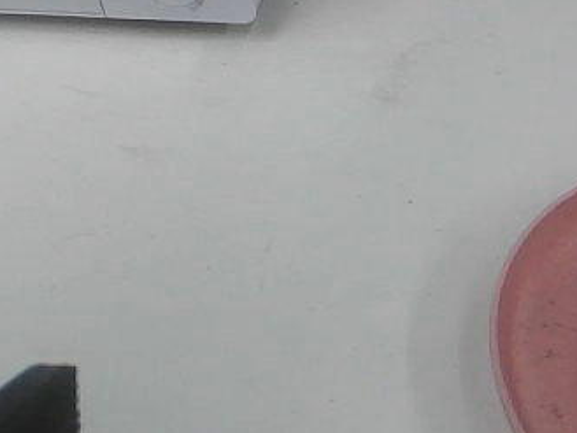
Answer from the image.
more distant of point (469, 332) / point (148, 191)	Point (148, 191).
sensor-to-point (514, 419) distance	342 mm.
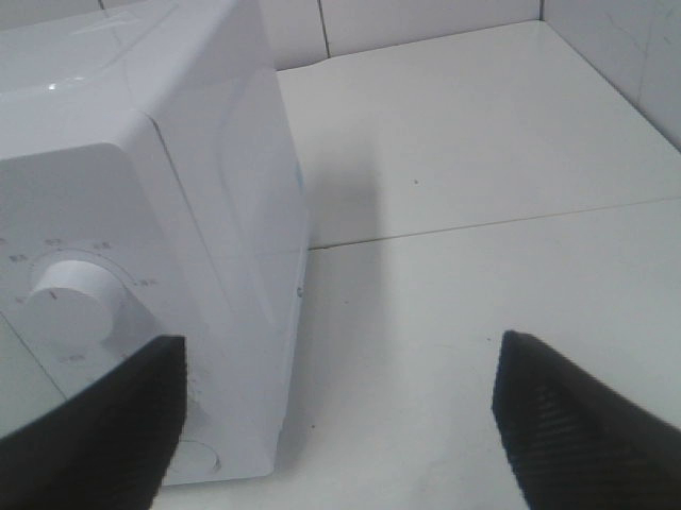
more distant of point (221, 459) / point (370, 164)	Point (370, 164).
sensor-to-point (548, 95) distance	710 mm.
